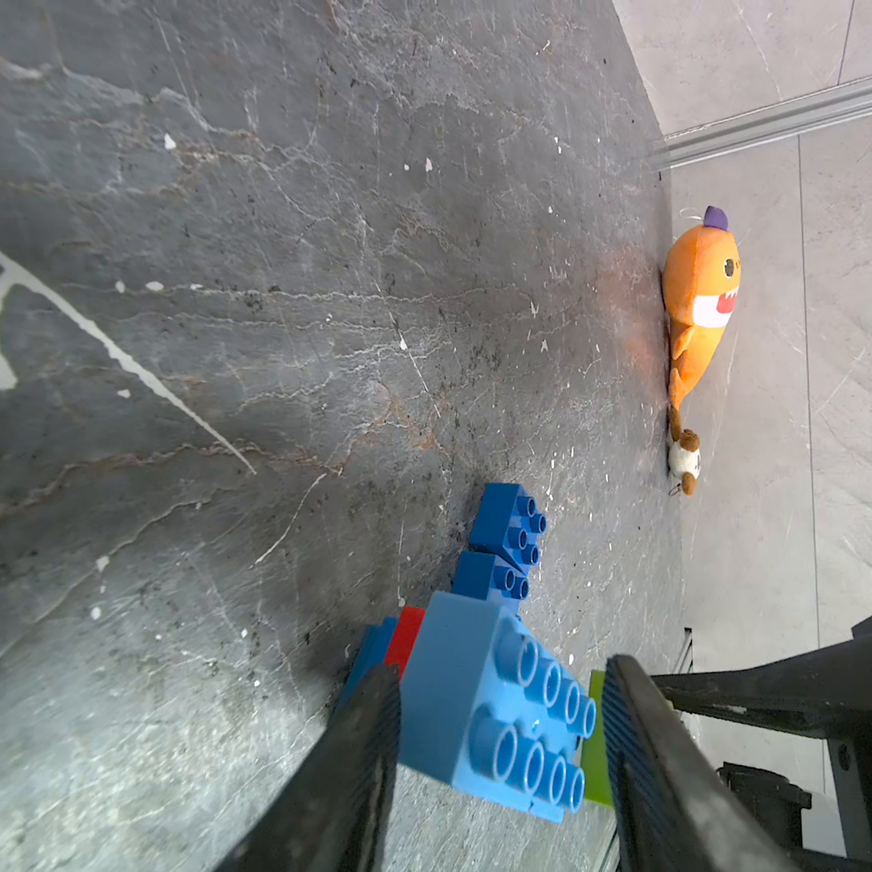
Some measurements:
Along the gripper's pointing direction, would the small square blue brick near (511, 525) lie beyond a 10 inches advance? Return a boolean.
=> false
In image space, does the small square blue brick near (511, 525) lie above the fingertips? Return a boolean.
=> true
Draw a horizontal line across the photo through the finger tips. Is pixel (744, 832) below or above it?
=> below
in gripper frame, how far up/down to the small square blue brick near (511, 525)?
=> down: 2.2 inches
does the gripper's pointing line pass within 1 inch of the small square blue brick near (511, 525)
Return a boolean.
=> false
